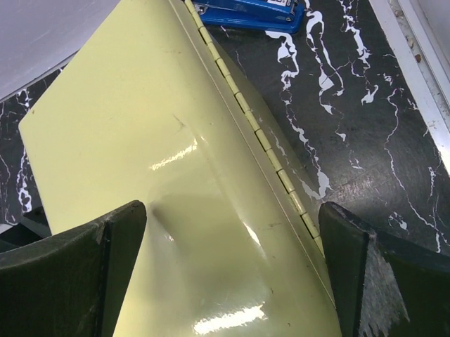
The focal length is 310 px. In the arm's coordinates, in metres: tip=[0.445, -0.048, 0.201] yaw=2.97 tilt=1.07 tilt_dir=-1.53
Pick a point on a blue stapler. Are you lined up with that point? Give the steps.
Blue stapler: pixel (275, 15)
Spot straight below the gripper: (229, 207)
Gap right in the picture ≈ -0.014 m (as if seen from straight overhead; perspective puts the point's pixel right of the landing spot)
Gap up in the picture ≈ 0.216 m
Picture right, in the arm's axes = (cos(yaw), sin(yaw)) = (cos(2.97), sin(2.97)) = (-0.985, 0.171)
Picture up, in the arm's axes = (-sin(yaw), cos(yaw)) = (-0.171, -0.985)
Move = gap right · picture right + gap up · picture up = -0.014 · (-0.985, 0.171) + 0.216 · (-0.171, -0.985) = (-0.023, -0.215) m
Target = tip + move = (0.445, -0.048) + (-0.023, -0.215) = (0.422, -0.263) m
Length of the move = √((-0.023)² + (-0.215)²) = 0.216 m
Lined up (within 0.02 m)? 0.216 ≥ 0.02, so no
